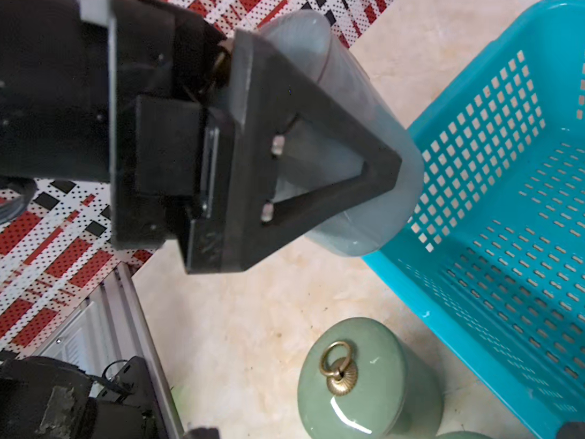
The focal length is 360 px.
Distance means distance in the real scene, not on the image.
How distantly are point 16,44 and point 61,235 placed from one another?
0.590 meters

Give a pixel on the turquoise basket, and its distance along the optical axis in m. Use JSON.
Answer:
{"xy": [474, 121], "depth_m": 0.299}

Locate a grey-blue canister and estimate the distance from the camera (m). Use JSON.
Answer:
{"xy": [339, 77], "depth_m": 0.142}

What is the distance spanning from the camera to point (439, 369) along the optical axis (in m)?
0.274

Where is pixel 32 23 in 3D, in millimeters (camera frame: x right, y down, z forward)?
(-67, -48, 121)

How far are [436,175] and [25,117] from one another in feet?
0.873

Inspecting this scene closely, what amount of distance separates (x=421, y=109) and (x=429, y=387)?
0.345 metres

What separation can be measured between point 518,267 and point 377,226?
0.606 feet

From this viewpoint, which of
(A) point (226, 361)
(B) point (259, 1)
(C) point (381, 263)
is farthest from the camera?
(B) point (259, 1)

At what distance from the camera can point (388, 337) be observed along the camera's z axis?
225 mm

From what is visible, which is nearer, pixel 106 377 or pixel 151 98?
pixel 151 98

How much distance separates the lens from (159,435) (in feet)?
1.363

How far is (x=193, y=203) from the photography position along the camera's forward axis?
126 millimetres

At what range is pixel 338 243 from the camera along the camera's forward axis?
0.180 meters

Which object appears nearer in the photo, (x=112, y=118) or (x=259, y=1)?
(x=112, y=118)

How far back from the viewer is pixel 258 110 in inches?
4.41

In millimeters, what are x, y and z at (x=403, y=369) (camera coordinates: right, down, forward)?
(69, 87, 210)

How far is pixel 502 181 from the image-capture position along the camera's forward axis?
0.321m

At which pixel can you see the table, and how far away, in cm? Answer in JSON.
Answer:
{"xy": [256, 294], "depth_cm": 45.4}

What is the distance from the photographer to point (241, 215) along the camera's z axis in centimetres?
12.1
